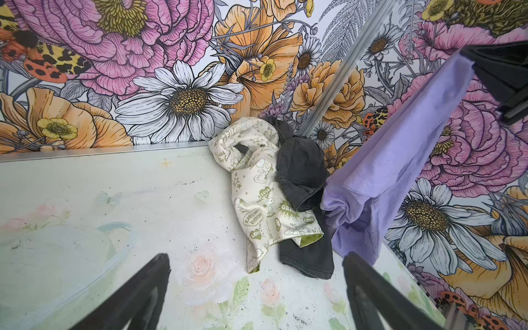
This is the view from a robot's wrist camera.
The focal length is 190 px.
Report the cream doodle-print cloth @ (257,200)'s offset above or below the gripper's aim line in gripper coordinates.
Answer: Down 21 cm.
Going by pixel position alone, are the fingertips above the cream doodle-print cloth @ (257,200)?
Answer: No.
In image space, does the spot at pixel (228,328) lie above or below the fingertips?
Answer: Below.
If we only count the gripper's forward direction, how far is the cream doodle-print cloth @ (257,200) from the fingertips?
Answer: 31 cm.
